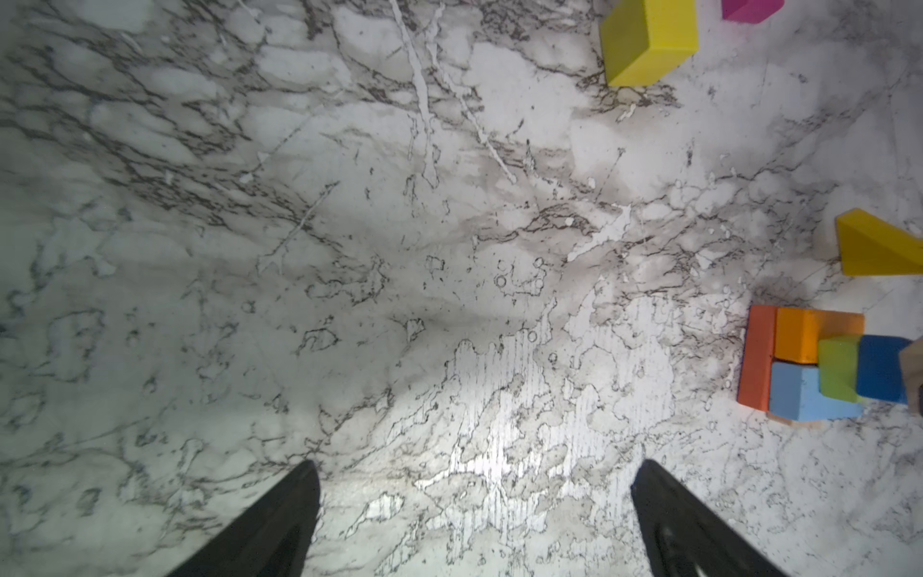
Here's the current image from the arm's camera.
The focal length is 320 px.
Input: Drawing a vertical divider line midway between the green cube at (838, 349) and the yellow-green cube at (649, 32), which side of it is the green cube at (838, 349) on, left or right?
Output: Right.
Input: Knock the yellow-green cube at (649, 32) into the green cube at (838, 349): which way does the green cube at (838, 349) go on camera, right or left?
Output: Right.
